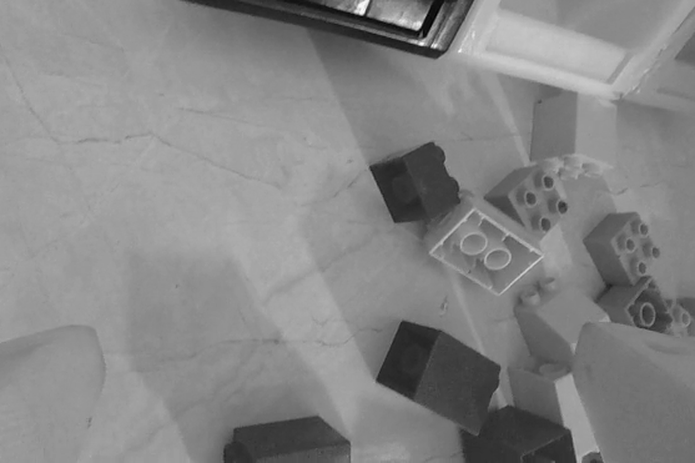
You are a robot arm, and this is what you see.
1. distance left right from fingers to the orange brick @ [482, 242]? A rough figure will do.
Right by 7 centimetres
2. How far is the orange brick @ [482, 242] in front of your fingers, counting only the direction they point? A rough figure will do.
12 centimetres
